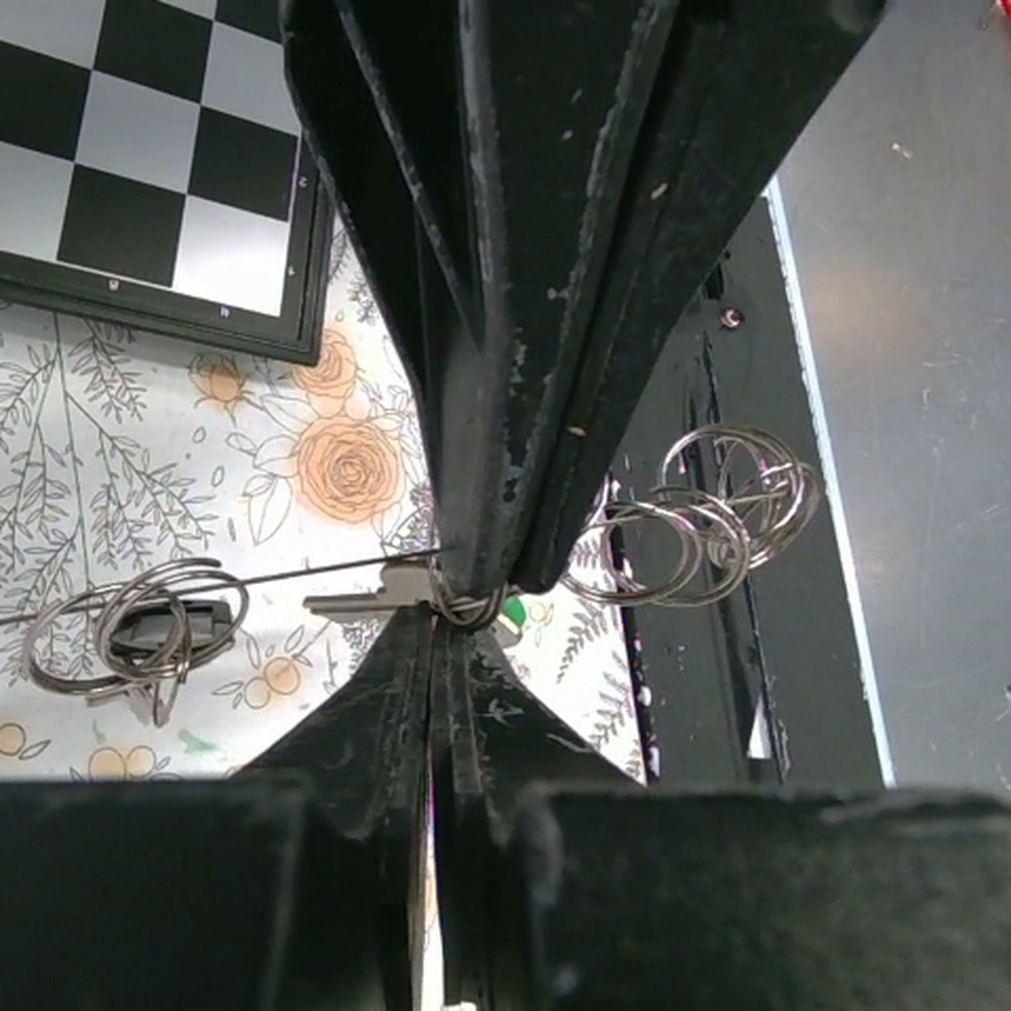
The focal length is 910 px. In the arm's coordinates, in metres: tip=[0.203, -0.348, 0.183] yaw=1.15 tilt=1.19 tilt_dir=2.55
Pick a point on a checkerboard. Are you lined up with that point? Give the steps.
Checkerboard: pixel (53, 146)
Spot straight below the gripper: (443, 628)
Error right in the image ≈ -0.080 m
Error up in the image ≈ 0.170 m
Image right, in the arm's axes = (cos(yaw), sin(yaw)) = (cos(1.15), sin(1.15)) = (0.408, 0.913)
Image up, in the arm's axes = (-sin(yaw), cos(yaw)) = (-0.913, 0.408)
Move = error right × image right + error up × image up = -0.080 × (0.408, 0.913) + 0.170 × (-0.913, 0.408) = (-0.188, -0.004) m
Goal = tip + move = (0.203, -0.348) + (-0.188, -0.004) = (0.015, -0.352) m
Distance to move = √((-0.188)² + (-0.004)²) = 0.188 m
Lined up (within 0.02 m)? 0.188 ≥ 0.02, so no
